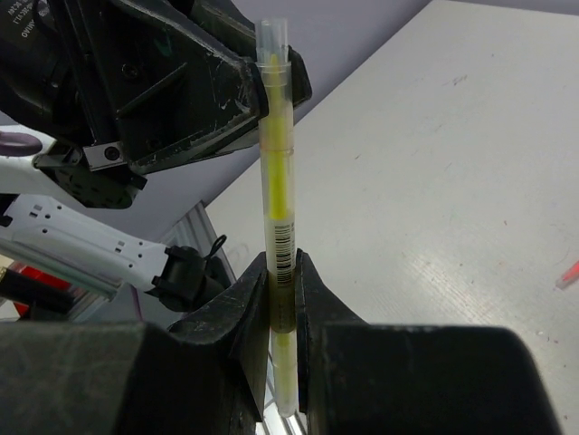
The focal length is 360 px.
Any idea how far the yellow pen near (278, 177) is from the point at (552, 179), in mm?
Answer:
about 468 millimetres
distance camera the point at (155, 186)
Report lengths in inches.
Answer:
about 30.5 inches
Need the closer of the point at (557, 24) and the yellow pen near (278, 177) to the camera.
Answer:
the yellow pen near (278, 177)
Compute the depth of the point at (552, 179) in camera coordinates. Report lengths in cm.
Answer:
about 43.6 centimetres
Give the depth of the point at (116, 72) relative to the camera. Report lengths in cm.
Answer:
about 13.8 centimetres
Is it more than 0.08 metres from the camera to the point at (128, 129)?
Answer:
yes
